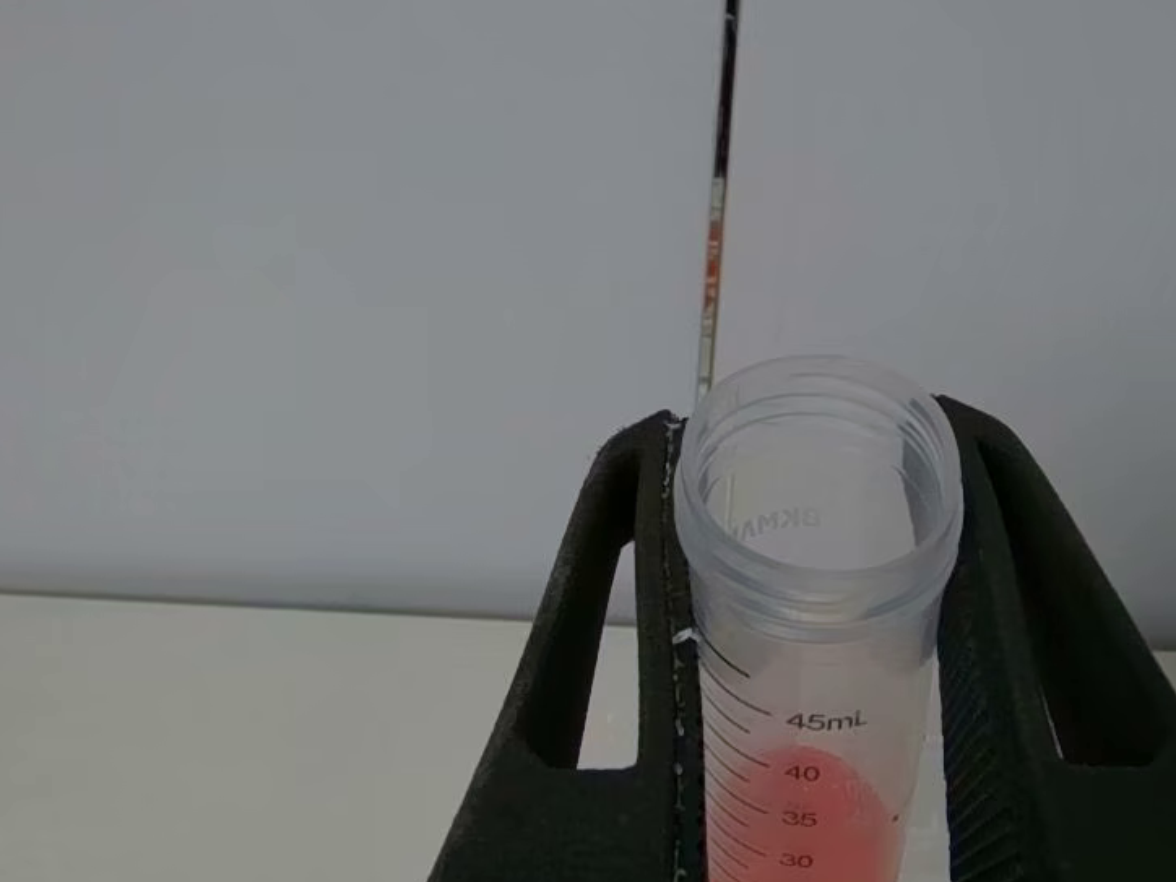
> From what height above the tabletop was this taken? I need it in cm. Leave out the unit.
26.6
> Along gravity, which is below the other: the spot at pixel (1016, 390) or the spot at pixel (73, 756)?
spot at pixel (73, 756)
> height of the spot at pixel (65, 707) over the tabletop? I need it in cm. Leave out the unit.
0.0
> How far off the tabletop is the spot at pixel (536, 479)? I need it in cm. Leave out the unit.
5.5
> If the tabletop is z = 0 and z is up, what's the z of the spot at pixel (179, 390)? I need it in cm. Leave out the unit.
8.2
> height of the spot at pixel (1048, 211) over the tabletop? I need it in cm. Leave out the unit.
15.3
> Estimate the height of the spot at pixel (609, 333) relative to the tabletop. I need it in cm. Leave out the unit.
10.9
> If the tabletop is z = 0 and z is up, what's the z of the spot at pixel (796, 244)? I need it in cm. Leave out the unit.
13.9
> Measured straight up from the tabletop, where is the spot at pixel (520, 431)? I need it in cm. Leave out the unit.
7.3
